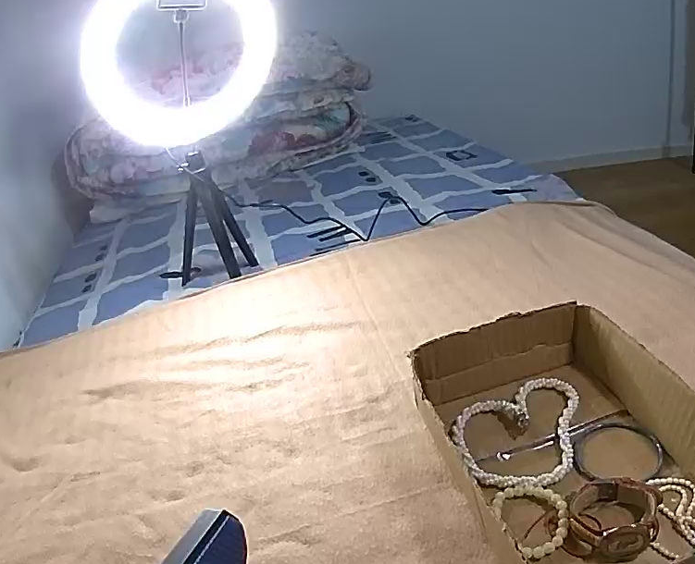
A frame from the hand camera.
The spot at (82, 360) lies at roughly 0.674 metres from the camera.
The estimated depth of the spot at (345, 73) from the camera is 1.265 metres.
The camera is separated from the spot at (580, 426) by 0.414 metres.
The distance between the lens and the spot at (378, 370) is 0.548 metres.
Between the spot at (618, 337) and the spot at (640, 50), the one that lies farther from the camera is the spot at (640, 50).
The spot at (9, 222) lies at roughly 0.924 metres from the camera.
